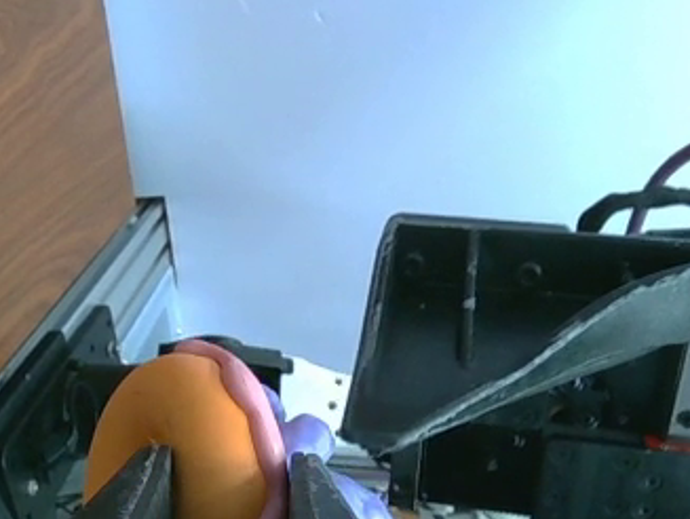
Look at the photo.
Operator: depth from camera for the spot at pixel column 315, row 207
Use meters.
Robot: 0.791 meters.
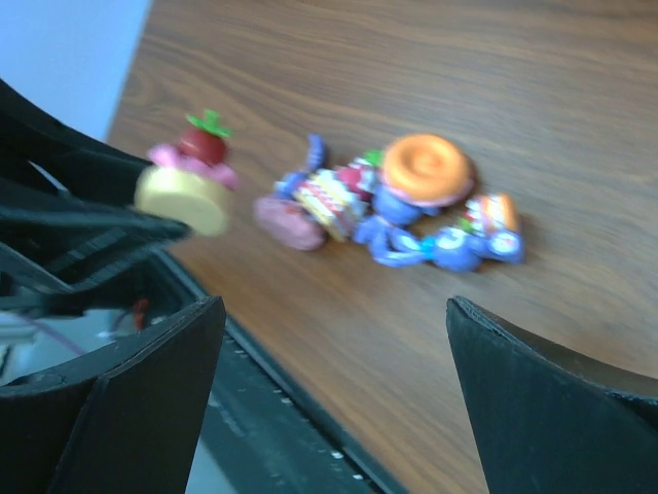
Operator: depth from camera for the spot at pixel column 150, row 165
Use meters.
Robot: 0.257 meters.
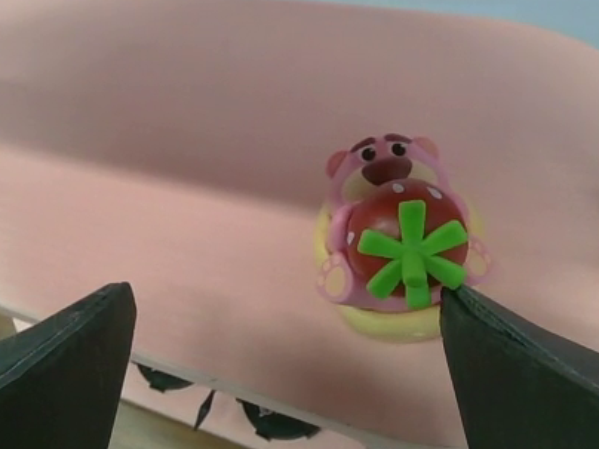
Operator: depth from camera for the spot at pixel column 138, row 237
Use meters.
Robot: 0.217 meters.
